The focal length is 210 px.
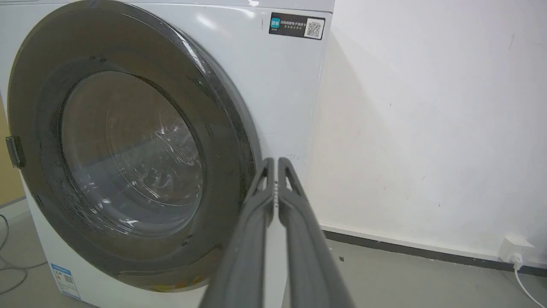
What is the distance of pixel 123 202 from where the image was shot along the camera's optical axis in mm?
438

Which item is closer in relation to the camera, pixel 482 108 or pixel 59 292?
pixel 59 292

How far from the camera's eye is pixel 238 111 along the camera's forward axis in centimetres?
26.2

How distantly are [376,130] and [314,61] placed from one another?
60.4 cm

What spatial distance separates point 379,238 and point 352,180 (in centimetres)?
29.4

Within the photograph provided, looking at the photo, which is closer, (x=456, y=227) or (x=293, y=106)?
(x=293, y=106)

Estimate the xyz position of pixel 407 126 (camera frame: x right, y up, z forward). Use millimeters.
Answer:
(484, 93, 742)

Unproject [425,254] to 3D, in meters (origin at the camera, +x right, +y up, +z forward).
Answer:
(0.656, -0.437, 0.872)

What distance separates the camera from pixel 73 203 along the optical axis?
1.310 feet

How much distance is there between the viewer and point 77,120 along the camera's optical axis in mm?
377

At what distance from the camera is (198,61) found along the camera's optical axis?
249 mm

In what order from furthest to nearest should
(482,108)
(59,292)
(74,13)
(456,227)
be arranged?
(456,227) > (482,108) > (59,292) > (74,13)

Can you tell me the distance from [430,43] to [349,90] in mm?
285

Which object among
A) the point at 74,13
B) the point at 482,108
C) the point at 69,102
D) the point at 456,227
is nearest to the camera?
the point at 74,13

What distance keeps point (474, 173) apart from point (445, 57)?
0.45 metres

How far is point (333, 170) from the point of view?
2.744 ft

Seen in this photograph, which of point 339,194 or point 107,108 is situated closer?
point 107,108

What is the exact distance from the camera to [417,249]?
0.87 metres

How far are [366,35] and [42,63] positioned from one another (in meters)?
0.80

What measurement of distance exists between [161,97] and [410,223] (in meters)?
0.99

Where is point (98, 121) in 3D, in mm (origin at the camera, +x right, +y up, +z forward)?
(-331, 60, 386)

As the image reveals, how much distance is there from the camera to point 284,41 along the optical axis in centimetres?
25.7

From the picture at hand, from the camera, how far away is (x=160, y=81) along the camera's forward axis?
0.28m
